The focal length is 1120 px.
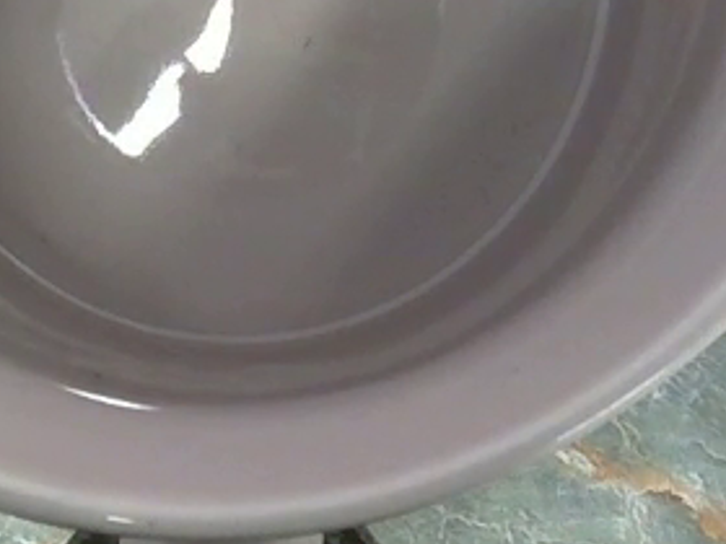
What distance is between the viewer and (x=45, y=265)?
0.130 m

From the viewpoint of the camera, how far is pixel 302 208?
0.140m

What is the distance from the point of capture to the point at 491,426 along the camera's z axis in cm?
7.7

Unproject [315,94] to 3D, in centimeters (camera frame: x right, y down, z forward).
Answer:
(-0.6, -2.2, 14.2)

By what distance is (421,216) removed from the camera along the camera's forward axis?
0.446 feet

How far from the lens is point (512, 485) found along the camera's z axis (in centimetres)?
17.0

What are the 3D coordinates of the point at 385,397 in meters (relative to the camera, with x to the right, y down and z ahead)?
(0.001, 0.009, 0.081)

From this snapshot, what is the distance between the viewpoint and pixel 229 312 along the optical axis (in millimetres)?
135

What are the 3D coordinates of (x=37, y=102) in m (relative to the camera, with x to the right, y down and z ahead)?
(-0.040, -0.021, 0.135)

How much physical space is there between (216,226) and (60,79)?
0.086 ft

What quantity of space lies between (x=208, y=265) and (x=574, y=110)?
4.6 centimetres

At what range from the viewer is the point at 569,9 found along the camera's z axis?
13.3 cm

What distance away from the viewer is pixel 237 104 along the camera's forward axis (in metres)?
0.141

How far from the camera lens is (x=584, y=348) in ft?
0.264
